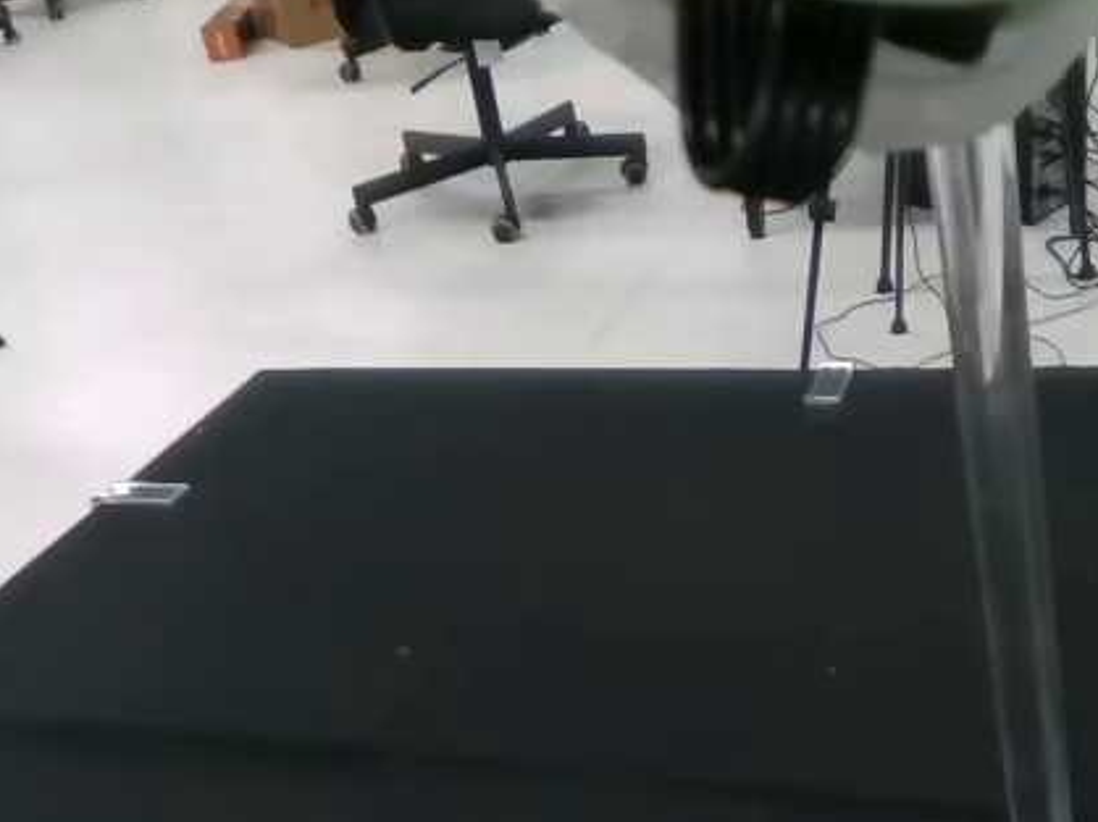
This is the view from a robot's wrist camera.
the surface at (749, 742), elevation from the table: 0mm
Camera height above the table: 348mm
